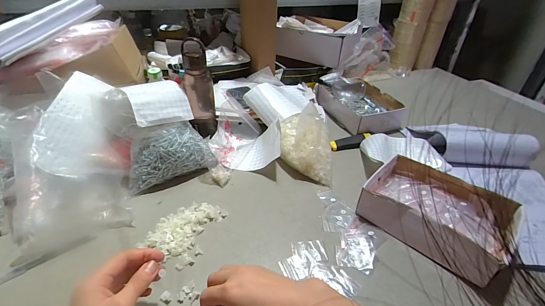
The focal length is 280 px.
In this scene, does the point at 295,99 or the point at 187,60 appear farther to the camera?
the point at 295,99

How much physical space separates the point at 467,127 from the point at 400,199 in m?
0.493

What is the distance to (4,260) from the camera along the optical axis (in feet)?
1.408

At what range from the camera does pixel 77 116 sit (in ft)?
1.946

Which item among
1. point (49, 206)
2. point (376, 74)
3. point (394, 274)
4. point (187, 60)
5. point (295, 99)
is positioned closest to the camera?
point (394, 274)

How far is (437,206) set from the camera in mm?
503

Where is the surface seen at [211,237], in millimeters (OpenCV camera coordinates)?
(-106, 148, 485)

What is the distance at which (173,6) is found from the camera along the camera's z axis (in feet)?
2.848

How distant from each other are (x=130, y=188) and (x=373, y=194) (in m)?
0.460

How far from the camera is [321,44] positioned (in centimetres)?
91.4

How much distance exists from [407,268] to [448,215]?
0.389 feet

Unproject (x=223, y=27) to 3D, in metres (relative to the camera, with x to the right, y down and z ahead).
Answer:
(-0.191, -0.489, 1.083)

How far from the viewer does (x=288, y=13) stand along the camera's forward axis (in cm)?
100.2

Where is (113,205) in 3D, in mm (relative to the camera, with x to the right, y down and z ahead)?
(-300, 100, 523)

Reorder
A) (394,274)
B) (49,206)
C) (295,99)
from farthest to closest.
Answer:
(295,99) > (49,206) > (394,274)

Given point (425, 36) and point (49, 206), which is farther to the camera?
point (425, 36)

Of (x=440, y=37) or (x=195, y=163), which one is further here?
(x=440, y=37)

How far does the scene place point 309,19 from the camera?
3.497 ft

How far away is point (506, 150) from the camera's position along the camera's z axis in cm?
65.0

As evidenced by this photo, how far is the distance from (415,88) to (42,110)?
44.83 inches

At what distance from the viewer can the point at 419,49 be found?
119.5 centimetres

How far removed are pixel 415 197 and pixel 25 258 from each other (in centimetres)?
65.5

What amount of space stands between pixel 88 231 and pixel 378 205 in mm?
512
